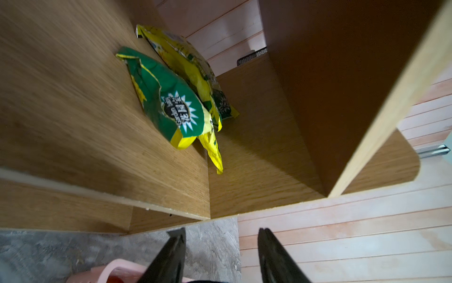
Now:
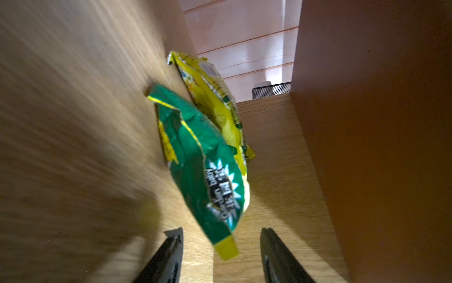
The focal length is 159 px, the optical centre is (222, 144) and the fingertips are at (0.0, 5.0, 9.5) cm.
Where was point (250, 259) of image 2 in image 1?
[239, 195]
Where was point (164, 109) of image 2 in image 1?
[131, 63]
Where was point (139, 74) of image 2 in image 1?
[108, 40]
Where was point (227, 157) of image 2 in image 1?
[185, 91]
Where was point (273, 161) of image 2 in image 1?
[254, 115]
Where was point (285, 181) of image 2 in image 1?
[266, 128]
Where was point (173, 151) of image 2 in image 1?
[142, 93]
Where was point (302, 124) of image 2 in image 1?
[279, 76]
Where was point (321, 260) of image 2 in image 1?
[299, 182]
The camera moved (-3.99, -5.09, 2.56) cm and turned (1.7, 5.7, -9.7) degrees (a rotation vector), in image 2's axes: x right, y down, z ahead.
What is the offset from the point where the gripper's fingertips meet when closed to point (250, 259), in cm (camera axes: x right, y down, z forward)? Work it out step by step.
Match in image 1: (239, 195)
Lens distortion: small
Without the rotation = (239, 195) rotated by (-1.7, -5.7, 9.7) degrees = (214, 201)
Disparity in y = 201 − 259 = -58 px
Pixels from centre = 201 − 144 = 57 px
Depth = (focal length × move down − pixels from centre × move ahead) ÷ disparity = (159 × (-5.09) − 57 × 2.56) ÷ (-58) = (-809.31 − 145.92) ÷ (-58) = -955.23 ÷ (-58) = 16.5 cm
Right of the camera ≈ 3.0 cm
Down from the camera ≈ 11.1 cm
Offset = (right, down, depth) − fingertips = (3.0, 11.1, 16.5) − (0.0, 5.0, 9.5) = (3.0, 6.1, 7.0) cm
Is that point where the fingertips would close? no
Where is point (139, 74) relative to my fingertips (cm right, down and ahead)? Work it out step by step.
Match in image 1: (108, 40)
Lens distortion: small
Without the rotation = (108, 40) rotated by (-1.7, -5.7, 9.7) degrees = (106, 19)
Disparity in y = 19 − 74 = -55 px
Pixels from centre = 19 − 144 = -125 px
Depth = (focal length × move down − pixels from centre × move ahead) ÷ disparity = (159 × (-5.09) − (-125) × 2.56) ÷ (-55) = (-809.31 − (-320)) ÷ (-55) = -489.31 ÷ (-55) = 8.9 cm
Right of the camera ≈ -4.6 cm
Down from the camera ≈ -3.7 cm
Offset = (right, down, depth) − fingertips = (-4.6, -3.7, 8.9) − (0.0, 5.0, 9.5) = (-4.6, -8.7, -0.6) cm
Is that point where the fingertips would close? no
